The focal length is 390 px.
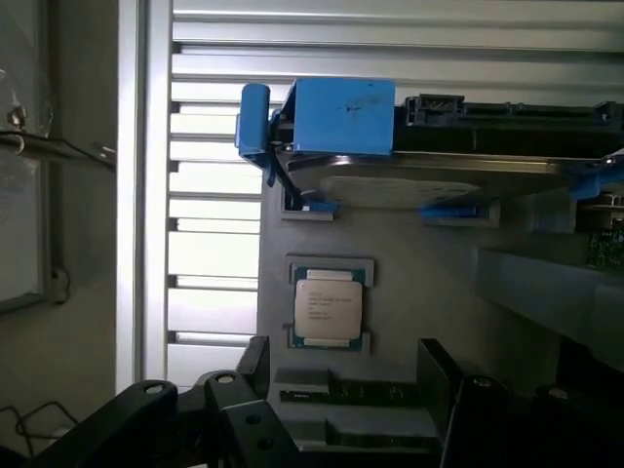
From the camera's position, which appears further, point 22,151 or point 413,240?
point 22,151

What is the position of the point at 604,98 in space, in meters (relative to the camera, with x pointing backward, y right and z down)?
(-0.250, 0.194, -0.092)

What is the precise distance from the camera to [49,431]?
1.154 meters

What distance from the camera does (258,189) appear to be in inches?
10.23

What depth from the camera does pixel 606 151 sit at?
0.103m

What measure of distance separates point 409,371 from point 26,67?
1171mm

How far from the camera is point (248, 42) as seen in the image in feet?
0.840

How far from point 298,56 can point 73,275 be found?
1118 mm

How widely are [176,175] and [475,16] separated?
0.226 meters

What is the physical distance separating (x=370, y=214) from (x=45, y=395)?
1320 millimetres

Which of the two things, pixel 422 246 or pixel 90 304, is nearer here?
pixel 422 246

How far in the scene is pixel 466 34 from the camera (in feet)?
0.823

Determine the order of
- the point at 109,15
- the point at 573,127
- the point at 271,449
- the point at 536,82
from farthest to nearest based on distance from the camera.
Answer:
the point at 109,15, the point at 536,82, the point at 573,127, the point at 271,449

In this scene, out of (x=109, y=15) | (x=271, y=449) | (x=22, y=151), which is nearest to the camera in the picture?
(x=271, y=449)

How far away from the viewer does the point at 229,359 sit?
0.266 metres

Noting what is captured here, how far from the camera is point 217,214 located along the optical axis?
26.3cm

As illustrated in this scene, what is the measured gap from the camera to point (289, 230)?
25.5 cm

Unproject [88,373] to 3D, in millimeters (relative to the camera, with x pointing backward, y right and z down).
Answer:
(-1129, -663, 402)

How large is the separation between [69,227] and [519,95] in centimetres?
119.5

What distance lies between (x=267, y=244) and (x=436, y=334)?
0.417 feet

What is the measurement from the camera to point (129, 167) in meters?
0.261

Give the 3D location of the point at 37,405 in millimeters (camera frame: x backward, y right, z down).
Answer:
(-1149, -828, 504)
